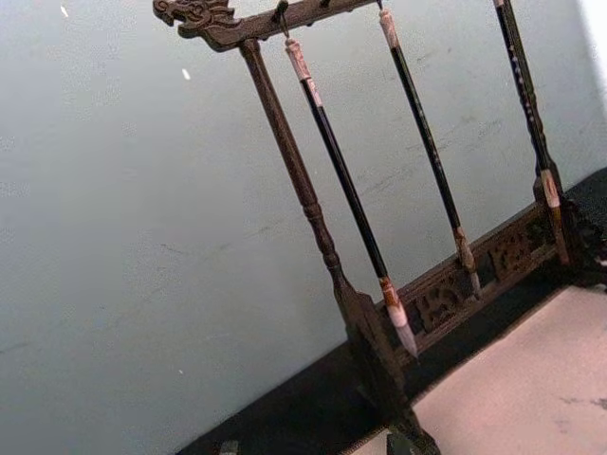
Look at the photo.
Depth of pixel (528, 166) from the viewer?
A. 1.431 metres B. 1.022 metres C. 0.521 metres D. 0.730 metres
C
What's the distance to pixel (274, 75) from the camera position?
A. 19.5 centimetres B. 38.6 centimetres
B
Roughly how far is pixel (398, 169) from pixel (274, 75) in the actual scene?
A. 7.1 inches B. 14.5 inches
A
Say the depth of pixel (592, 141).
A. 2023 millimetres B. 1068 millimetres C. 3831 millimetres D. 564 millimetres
D
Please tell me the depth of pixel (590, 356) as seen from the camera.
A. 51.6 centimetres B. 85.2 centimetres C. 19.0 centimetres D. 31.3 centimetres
D
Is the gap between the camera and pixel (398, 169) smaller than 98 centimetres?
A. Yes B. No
A
